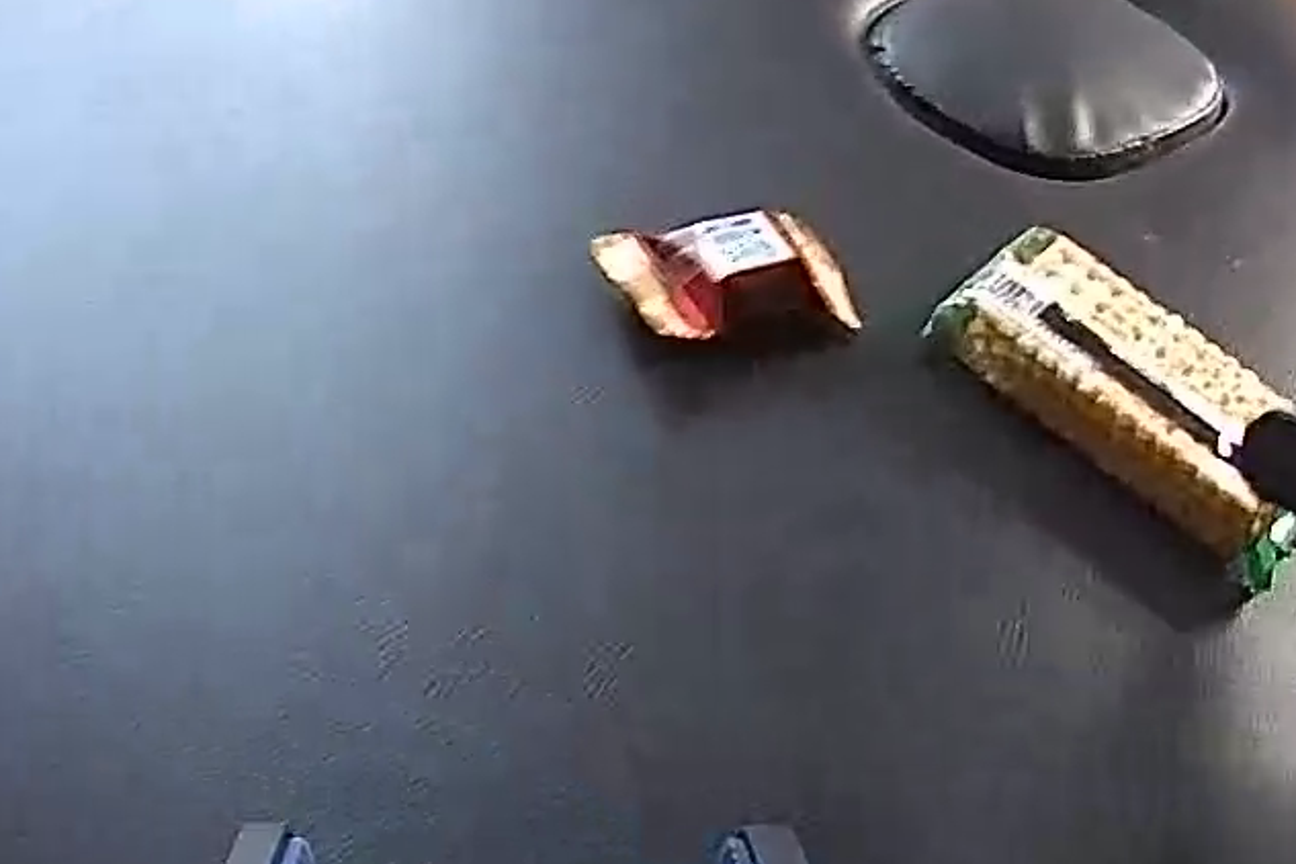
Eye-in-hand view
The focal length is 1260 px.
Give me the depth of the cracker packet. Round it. about 0.27 meters
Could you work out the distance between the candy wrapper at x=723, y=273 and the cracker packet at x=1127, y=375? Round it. about 0.10 meters
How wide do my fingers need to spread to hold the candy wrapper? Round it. about 0.03 meters
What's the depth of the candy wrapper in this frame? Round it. about 0.28 meters
